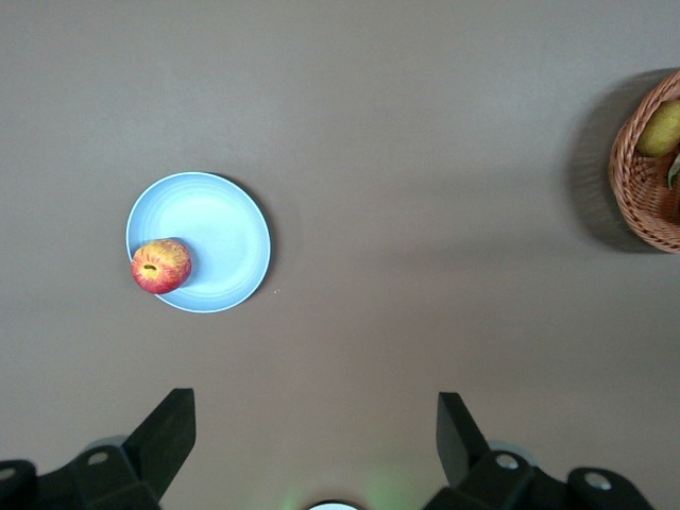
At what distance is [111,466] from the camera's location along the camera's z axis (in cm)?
10.0

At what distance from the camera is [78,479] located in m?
0.097

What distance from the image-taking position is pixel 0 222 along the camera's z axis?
583 millimetres

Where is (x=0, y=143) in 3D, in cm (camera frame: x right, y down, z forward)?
(-46.6, -15.7, 55.6)

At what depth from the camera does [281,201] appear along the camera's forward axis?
57.9cm

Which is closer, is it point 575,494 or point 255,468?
point 575,494

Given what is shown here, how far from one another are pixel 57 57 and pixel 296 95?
31.3 cm

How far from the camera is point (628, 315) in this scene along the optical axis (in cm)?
62.8

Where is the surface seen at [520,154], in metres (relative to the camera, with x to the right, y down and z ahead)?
(0.245, -0.145, 0.567)

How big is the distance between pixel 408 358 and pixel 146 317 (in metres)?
0.406

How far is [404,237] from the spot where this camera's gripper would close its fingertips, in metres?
0.451

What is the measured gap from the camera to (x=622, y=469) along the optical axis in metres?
0.697

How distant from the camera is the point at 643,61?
54.0 centimetres

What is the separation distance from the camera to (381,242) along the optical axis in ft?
1.955

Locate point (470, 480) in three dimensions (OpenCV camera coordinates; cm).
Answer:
(3.0, 5.2, 9.7)

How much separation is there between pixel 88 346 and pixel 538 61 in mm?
768

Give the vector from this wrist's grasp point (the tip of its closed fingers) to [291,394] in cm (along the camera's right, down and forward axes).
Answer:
(-7.2, 15.3, 49.1)

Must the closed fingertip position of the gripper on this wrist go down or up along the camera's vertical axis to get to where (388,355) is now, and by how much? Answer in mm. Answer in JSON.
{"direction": "down", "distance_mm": 87}

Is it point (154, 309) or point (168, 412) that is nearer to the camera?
point (168, 412)

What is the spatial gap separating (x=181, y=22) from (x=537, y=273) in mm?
599

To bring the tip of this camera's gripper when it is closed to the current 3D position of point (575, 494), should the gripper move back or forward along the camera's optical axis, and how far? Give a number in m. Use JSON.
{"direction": "back", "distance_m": 0.069}

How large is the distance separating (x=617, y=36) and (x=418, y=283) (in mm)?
417

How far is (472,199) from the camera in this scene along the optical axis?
582mm

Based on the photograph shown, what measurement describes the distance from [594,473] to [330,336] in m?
0.543

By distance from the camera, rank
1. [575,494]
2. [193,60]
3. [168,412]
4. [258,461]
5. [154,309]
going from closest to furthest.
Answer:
[575,494] → [168,412] → [193,60] → [154,309] → [258,461]

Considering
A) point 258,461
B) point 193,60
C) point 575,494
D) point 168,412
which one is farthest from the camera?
point 258,461

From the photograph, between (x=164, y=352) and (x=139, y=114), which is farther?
(x=164, y=352)
